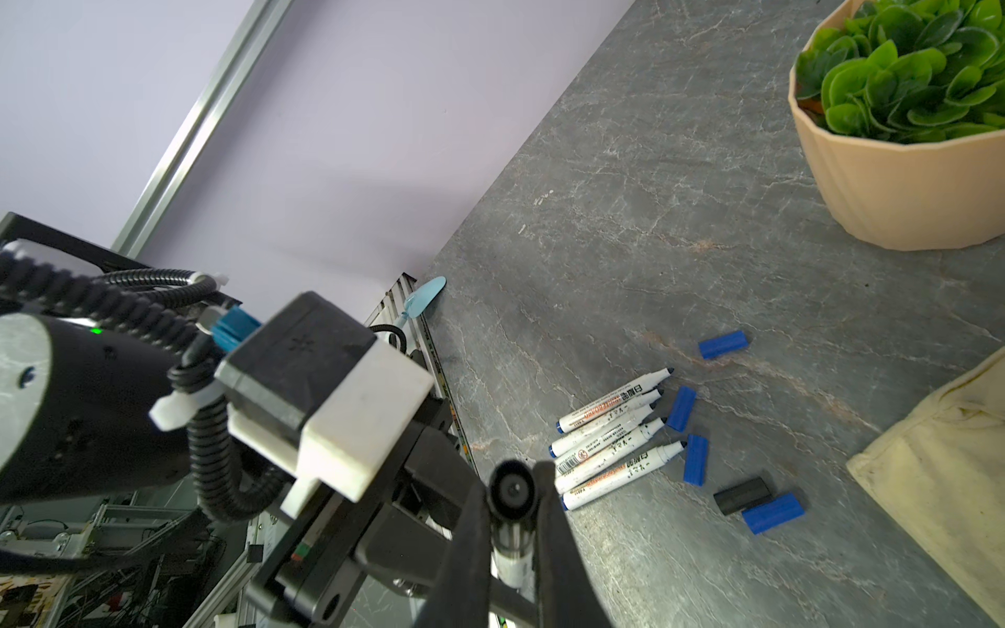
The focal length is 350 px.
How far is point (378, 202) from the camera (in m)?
0.651
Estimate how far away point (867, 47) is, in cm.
19.8
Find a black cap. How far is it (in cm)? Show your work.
Position in the image: (742, 495)
Endpoints: (718, 506), (768, 486)
Span in pixels = √((768 - 718)² + (506 - 486)²) = 54 px
Real span ≈ 3.5 cm
Depth = focal length × real span / span in pixels = 350 × 3.5 / 54 = 22.7 cm
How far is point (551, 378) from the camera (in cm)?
40.2
